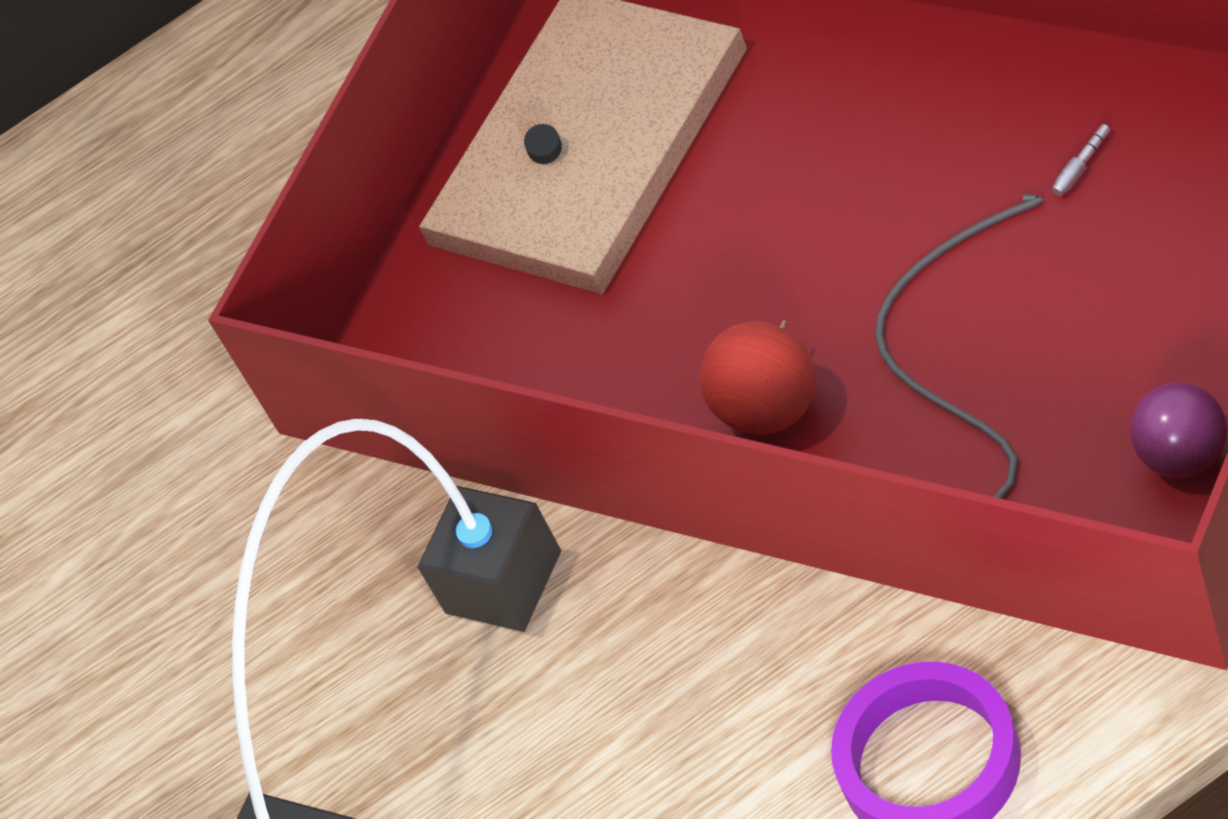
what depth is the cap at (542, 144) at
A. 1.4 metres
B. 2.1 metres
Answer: B
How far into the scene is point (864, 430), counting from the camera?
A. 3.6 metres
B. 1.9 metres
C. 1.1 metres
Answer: B
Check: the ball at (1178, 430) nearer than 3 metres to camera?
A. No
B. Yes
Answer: B
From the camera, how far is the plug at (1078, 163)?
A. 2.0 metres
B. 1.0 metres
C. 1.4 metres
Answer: A
